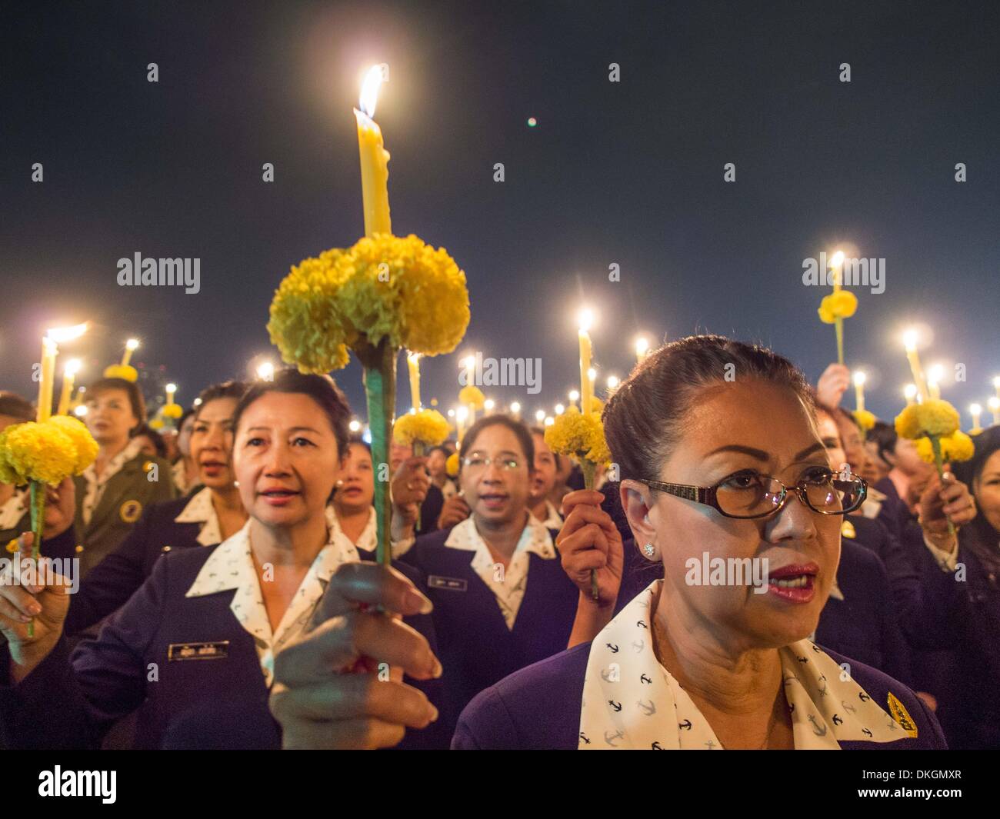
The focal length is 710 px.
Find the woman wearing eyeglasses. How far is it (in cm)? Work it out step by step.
Position in the image: (712, 616)
Edges: (680, 748), (752, 348)
Span in pixels = √((752 − 680)² + (748 − 348)²) = 406 px
Real span ≈ 31.6 cm
Depth = focal length × real span / span in pixels = 710 × 31.6 / 406 = 55.3 cm
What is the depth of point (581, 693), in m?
0.543
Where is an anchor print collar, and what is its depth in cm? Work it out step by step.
Position in the image: (674, 715)
Edges: (584, 682), (911, 733)
Span in pixels = √((911 − 584)² + (733 − 682)²) = 331 px
Real span ≈ 25.7 cm
Depth = focal length × real span / span in pixels = 710 × 25.7 / 331 = 55.1 cm
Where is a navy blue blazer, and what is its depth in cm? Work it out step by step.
Position in the image: (559, 699)
Edges: (463, 711), (927, 711)
Span in pixels = 927 − 463 = 464 px
Real span ≈ 35.3 cm
Depth = focal length × real span / span in pixels = 710 × 35.3 / 464 = 54.0 cm
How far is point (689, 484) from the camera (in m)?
0.543
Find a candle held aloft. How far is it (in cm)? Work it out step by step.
Position in the image: (372, 157)
Edges: (368, 69), (378, 231)
Span in pixels = √((378 − 368)² + (231 − 69)²) = 162 px
Real span ≈ 10.0 cm
Depth = focal length × real span / span in pixels = 710 × 10.0 / 162 = 43.8 cm
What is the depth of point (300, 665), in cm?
43.2
